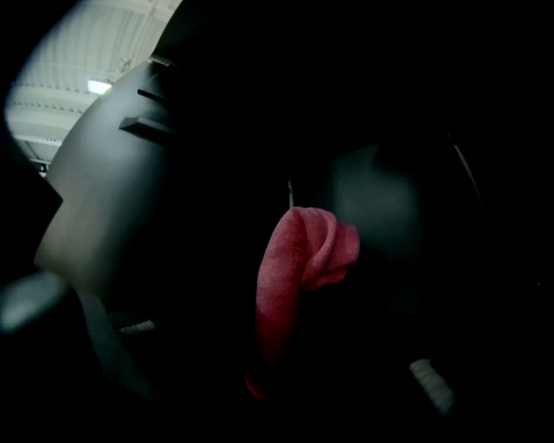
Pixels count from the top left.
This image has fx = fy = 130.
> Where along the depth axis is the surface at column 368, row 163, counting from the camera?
15.5 centimetres
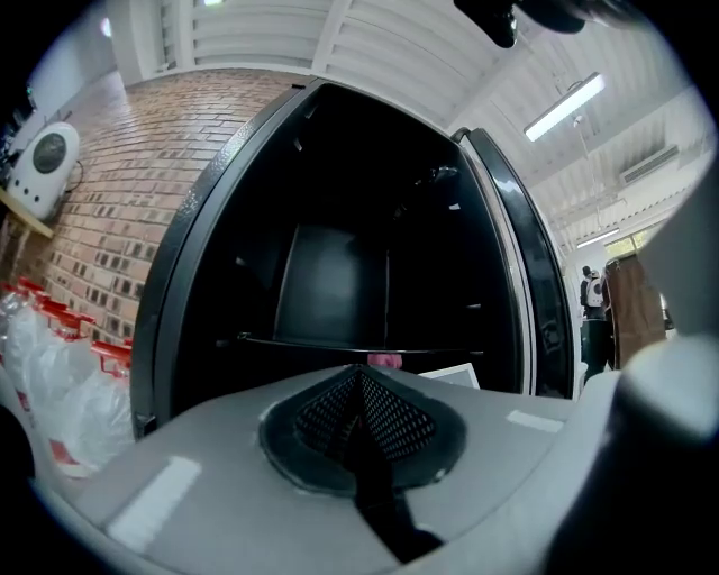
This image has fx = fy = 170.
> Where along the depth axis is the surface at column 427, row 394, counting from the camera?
6.4 centimetres
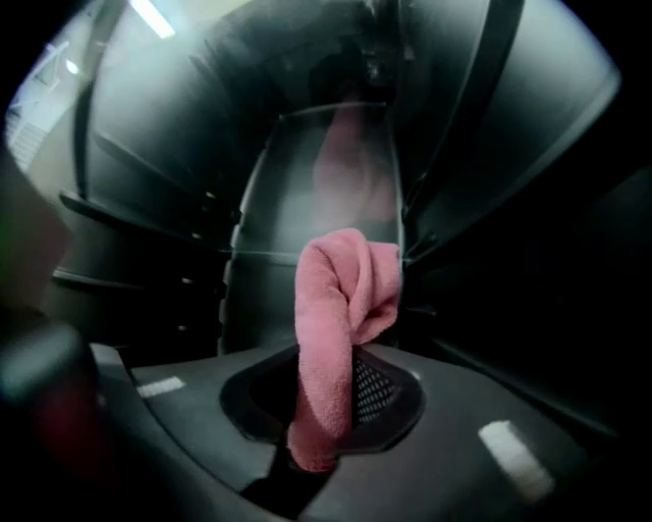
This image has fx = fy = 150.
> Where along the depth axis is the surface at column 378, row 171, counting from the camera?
22.7 centimetres
